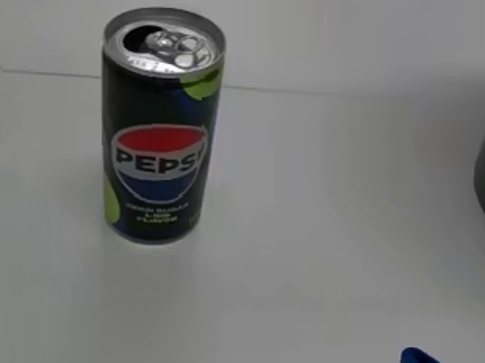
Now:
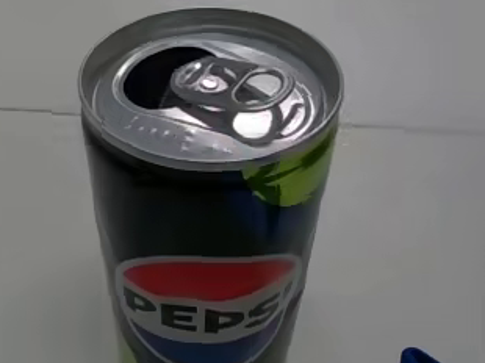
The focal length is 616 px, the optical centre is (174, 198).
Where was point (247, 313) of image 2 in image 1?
[180, 161]
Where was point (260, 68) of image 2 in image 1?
[187, 36]
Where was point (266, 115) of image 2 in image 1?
[190, 57]
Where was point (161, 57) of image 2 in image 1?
[141, 29]
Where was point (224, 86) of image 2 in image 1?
[171, 43]
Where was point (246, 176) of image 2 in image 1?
[181, 80]
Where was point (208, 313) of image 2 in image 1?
[161, 160]
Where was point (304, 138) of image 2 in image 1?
[207, 67]
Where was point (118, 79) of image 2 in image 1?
[119, 38]
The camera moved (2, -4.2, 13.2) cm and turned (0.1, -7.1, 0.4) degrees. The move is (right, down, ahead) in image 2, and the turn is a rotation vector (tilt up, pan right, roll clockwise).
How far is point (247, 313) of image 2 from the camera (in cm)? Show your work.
Match in image 1: (180, 161)
Lens distortion: small
Without the rotation = (180, 161) rotated by (-0.1, 7.1, -0.4) degrees = (257, 161)
Shift in y = 161 - 313 = -152 px
Pixels from centre = 161 - 198 = -37 px
Depth = (focal length * move down - pixels from centre * move ahead) / shift = (616 * (-4.2) - (-37) * 13.2) / (-152) = (-2587.2 - (-488.4)) / (-152) = -2098.8 / (-152) = 13.8 cm
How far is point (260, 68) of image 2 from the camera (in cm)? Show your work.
Match in image 1: (187, 36)
Lens distortion: small
Without the rotation = (187, 36) rotated by (-0.1, 7.1, -0.4) degrees = (263, 35)
Shift in y = 35 - 68 = -33 px
Pixels from centre = 35 - 198 = -163 px
Depth = (focal length * move down - pixels from centre * move ahead) / shift = (616 * (-4.2) - (-163) * 13.2) / (-33) = (-2587.2 - (-2151.6)) / (-33) = -435.6 / (-33) = 13.2 cm
